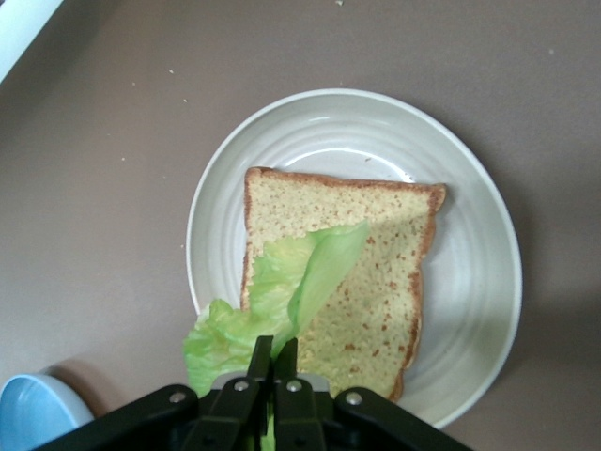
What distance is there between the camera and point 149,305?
32.6 cm

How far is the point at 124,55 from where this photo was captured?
30.9 cm

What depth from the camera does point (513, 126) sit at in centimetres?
17.9

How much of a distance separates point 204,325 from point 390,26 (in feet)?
0.636

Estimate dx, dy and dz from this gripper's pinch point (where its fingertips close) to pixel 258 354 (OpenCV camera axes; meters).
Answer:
(-0.006, -0.010, -0.023)

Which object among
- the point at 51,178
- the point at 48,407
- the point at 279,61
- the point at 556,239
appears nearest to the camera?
the point at 556,239

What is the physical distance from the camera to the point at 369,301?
20.0 centimetres

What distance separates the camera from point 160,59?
289mm

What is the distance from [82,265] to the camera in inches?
14.57

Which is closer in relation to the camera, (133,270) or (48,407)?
(133,270)

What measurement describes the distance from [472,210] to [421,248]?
31 millimetres

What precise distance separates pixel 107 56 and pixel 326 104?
236mm

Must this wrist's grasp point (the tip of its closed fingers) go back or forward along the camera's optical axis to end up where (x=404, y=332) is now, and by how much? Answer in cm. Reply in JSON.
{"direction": "forward", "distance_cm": 3.1}

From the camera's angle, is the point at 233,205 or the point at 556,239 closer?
the point at 556,239

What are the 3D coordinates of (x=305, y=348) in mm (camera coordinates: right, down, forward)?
(2, 69, 207)

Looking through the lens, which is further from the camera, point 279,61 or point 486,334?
point 279,61

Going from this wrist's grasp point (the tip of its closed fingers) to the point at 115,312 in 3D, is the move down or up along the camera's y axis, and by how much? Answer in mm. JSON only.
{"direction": "down", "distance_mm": 23}

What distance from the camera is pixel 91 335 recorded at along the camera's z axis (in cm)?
37.5

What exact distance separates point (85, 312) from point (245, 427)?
351 millimetres

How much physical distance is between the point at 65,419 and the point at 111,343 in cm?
13.1

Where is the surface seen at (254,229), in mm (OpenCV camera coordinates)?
(-32, 2, 235)

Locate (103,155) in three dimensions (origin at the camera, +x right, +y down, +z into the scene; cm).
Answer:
(-18.5, -6.6, 33.4)

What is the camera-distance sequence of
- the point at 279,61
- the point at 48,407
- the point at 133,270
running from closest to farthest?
the point at 279,61 < the point at 133,270 < the point at 48,407

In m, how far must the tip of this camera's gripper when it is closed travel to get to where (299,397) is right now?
0.054

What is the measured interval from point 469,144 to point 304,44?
0.118m

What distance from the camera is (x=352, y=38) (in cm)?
21.3

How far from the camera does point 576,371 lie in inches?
6.98
